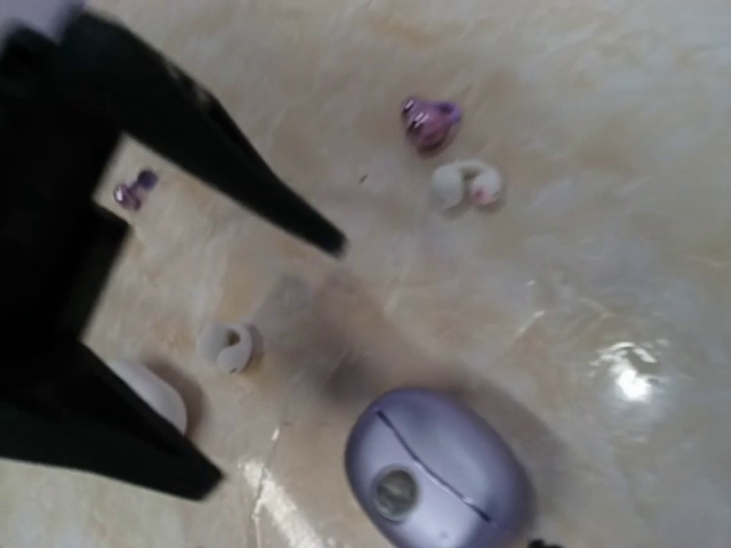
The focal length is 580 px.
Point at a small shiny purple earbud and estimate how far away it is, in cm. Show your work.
Pixel: (430, 120)
Edges: (404, 123), (456, 129)
Size in the image = √((456 - 404)² + (129 - 123)²) = 52 px
Physical size ≈ 2.3 cm
Distance = focal length × physical size / size in the image = 580 × 2.3 / 52 = 25.7 cm
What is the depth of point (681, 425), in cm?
16.1
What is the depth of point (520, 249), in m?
0.21
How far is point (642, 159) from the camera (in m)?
0.20
